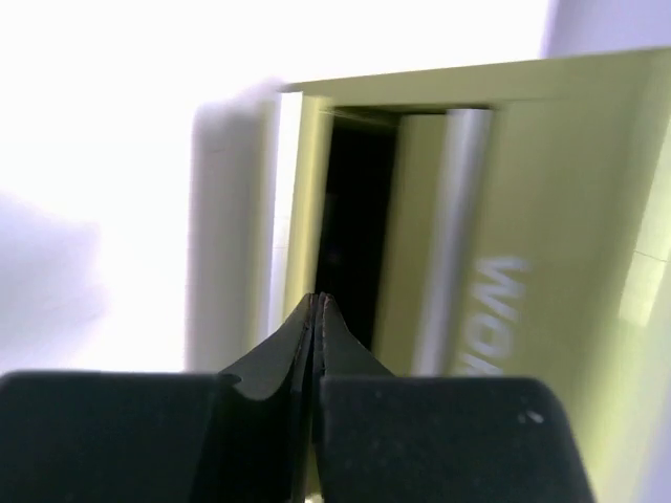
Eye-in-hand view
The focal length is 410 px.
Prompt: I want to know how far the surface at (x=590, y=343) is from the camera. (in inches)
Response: 5.5

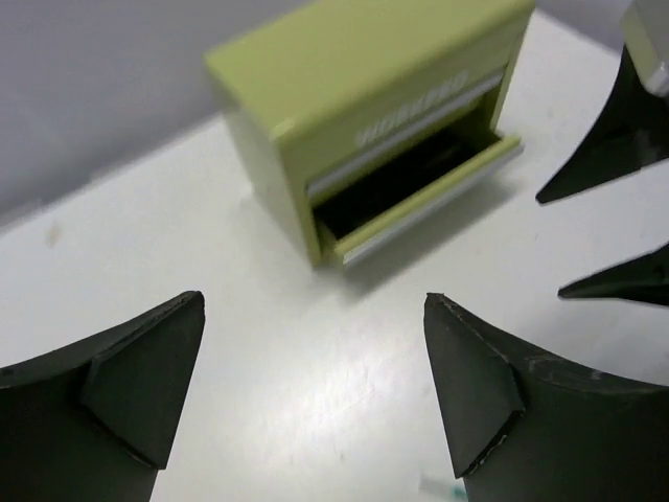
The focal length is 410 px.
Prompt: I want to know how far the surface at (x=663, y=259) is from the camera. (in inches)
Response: 7.6

